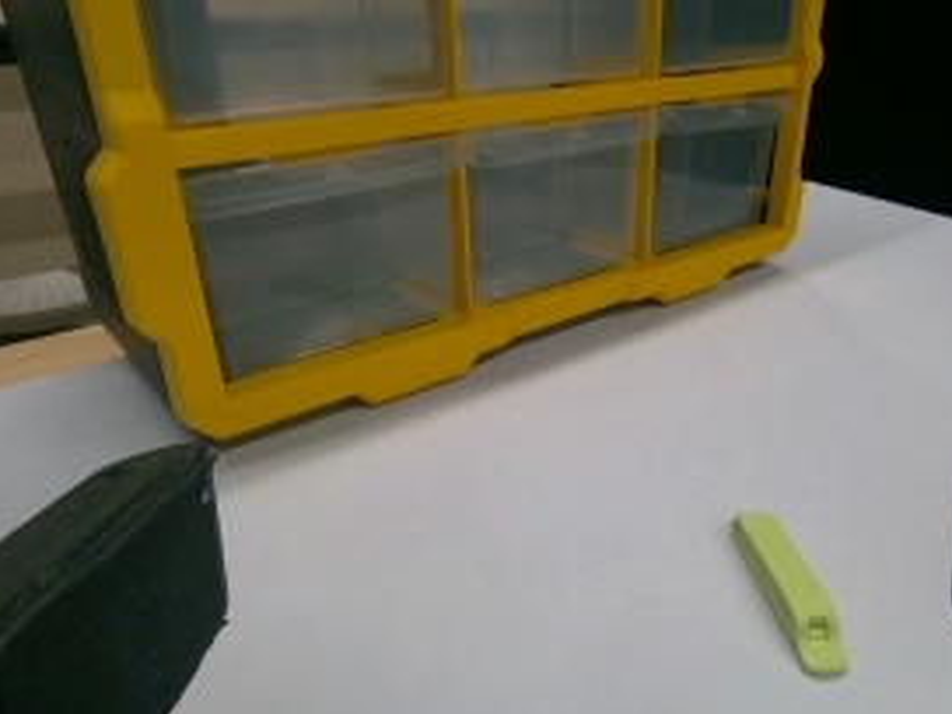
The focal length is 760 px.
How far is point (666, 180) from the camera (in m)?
0.420
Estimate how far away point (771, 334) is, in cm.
41.5
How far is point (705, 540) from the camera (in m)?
0.268
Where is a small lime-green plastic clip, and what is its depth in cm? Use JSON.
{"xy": [789, 582], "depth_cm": 23.6}
